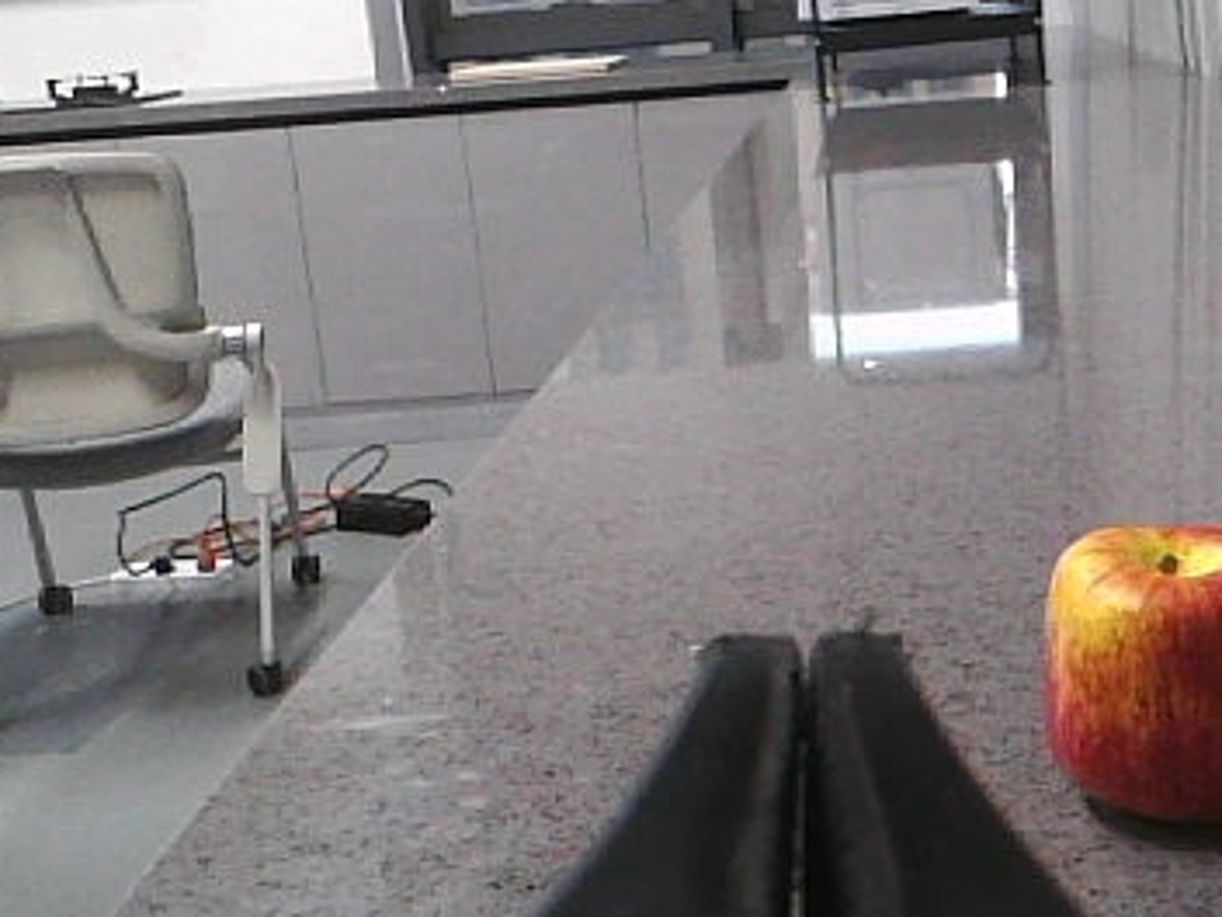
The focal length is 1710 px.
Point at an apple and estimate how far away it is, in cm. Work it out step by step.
Position in the image: (1182, 626)
Endpoints: (1185, 526), (1185, 818)
Size in the image = 818 - 526 = 292 px
True size ≈ 7.0 cm
Distance = focal length * true size / size in the image = 1710 * 7.0 / 292 = 41.0 cm
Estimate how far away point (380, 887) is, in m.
0.41
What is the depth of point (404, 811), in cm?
45.1
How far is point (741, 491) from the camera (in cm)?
70.5
